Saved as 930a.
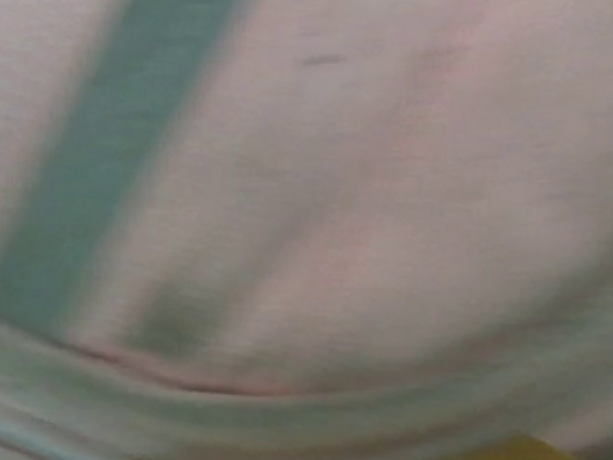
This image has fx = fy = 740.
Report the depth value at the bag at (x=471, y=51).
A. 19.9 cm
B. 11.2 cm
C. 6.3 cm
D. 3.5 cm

B

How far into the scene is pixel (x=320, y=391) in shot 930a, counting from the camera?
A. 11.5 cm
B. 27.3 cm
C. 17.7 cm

A

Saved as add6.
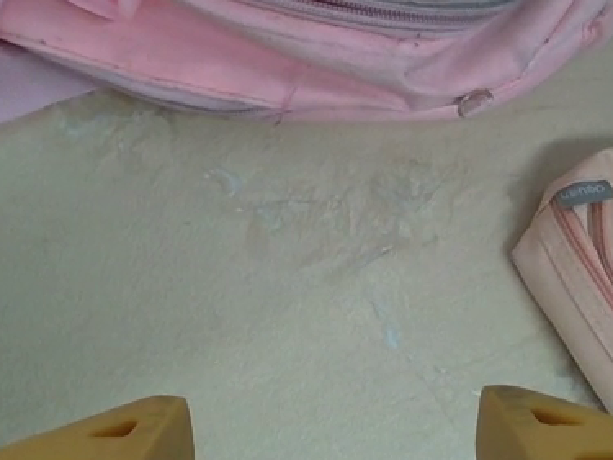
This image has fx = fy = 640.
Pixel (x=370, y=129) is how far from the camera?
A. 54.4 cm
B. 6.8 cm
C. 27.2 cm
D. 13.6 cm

C

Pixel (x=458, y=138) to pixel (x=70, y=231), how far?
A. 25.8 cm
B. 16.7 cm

B

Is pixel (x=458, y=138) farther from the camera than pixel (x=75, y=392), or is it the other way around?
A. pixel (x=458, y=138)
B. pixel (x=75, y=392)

A

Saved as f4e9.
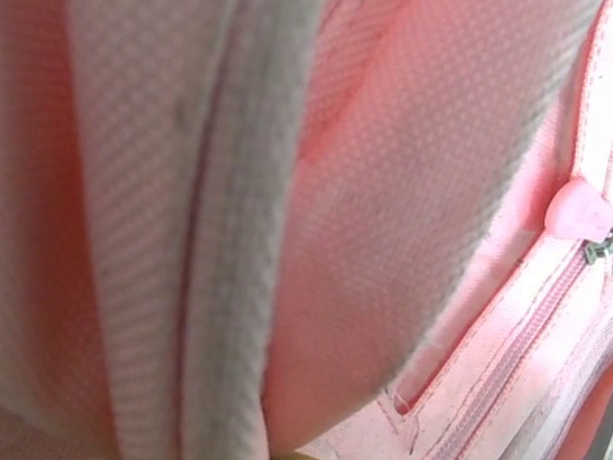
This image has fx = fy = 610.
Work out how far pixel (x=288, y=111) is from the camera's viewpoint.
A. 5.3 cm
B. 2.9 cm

A

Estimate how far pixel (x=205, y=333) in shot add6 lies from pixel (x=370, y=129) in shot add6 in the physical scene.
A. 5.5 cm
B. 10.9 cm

B

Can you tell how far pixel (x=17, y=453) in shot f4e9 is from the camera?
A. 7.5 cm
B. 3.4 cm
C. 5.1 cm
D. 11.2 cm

A

